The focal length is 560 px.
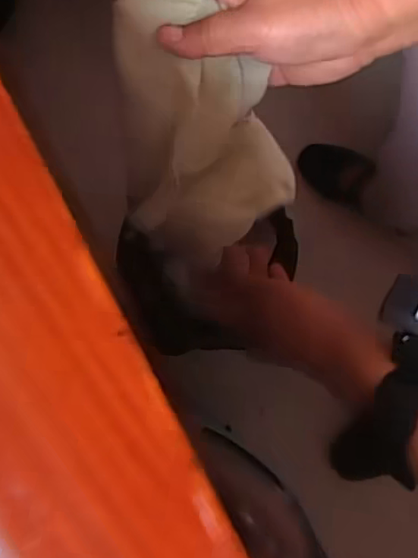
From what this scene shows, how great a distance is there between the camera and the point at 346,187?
3.152 feet

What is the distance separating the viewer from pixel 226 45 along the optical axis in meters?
0.297

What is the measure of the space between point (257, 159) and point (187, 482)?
259mm

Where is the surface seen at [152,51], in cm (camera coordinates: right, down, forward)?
(-3.3, -13.4, 31.5)

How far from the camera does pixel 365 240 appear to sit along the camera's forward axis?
2.628ft

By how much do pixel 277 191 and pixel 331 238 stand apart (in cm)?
44.3

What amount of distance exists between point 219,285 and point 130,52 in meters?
0.168

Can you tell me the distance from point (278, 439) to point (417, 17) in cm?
83.0

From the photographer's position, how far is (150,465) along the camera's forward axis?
169 millimetres

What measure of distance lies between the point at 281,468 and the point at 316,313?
68.0 centimetres

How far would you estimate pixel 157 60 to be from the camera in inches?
12.60

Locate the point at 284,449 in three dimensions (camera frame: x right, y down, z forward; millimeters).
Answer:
(125, 278, 1006)

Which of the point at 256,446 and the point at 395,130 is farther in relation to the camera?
the point at 256,446

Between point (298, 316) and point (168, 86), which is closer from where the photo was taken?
point (168, 86)

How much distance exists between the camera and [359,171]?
3.129 feet

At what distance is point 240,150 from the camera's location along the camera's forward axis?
0.387 meters

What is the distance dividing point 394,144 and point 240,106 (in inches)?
17.92

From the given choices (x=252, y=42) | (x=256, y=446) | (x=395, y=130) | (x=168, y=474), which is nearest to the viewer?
(x=168, y=474)

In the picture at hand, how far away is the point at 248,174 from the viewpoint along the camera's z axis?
1.256 feet

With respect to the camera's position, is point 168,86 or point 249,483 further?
point 249,483

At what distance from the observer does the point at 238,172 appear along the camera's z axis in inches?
15.13

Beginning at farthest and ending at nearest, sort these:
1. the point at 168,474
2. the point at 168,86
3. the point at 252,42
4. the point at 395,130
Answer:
the point at 395,130 > the point at 168,86 > the point at 252,42 > the point at 168,474

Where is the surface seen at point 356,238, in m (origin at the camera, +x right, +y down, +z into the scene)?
(0.208, -0.061, 0.802)
